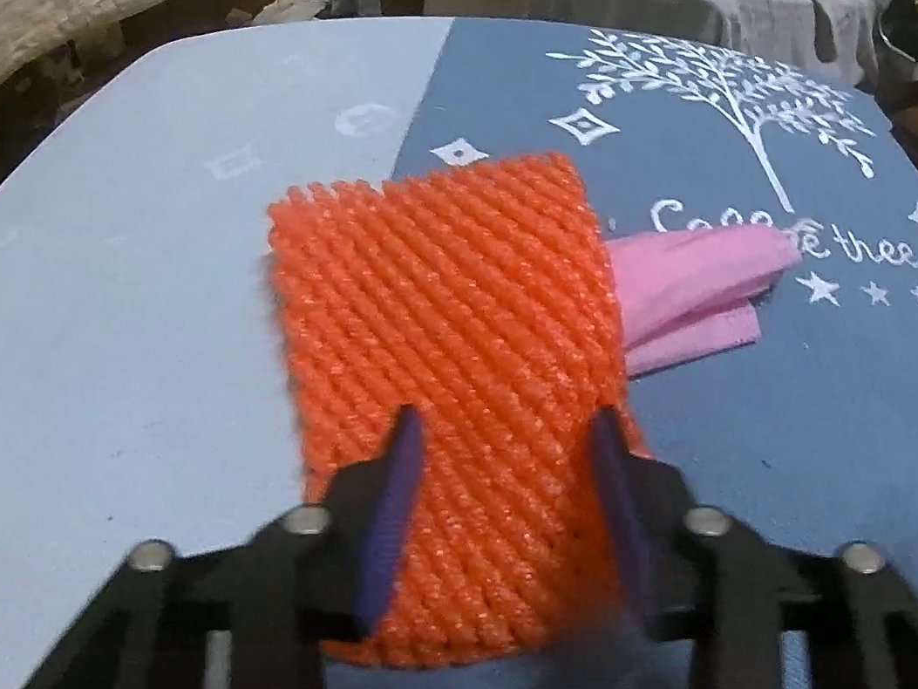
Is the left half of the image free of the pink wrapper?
yes
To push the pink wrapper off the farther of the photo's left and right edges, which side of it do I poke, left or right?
right
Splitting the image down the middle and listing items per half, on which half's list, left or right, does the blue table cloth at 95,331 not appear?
right
